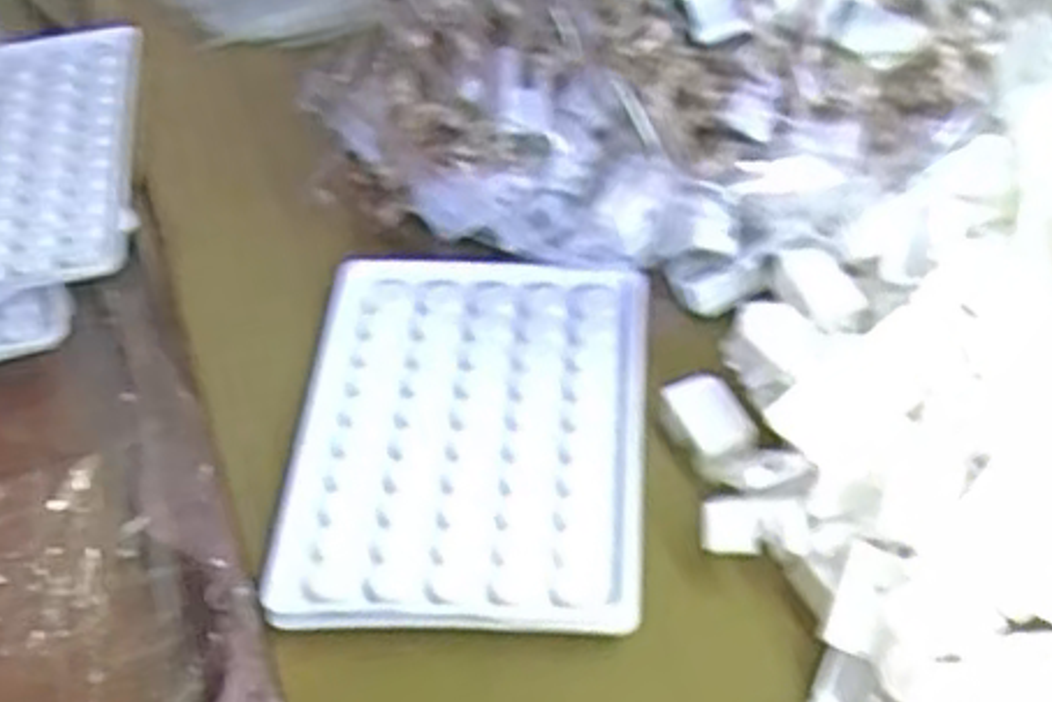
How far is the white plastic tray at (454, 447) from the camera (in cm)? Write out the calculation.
Endpoints: (290, 450), (644, 447)
True span ≈ 10.1 cm
Span in pixels = √((644 - 290)² + (450 - 447)²) = 354 px
Focal length ≈ 1310 px
Depth = focal length × true span / span in pixels = 1310 × 10.1 / 354 = 37.4 cm
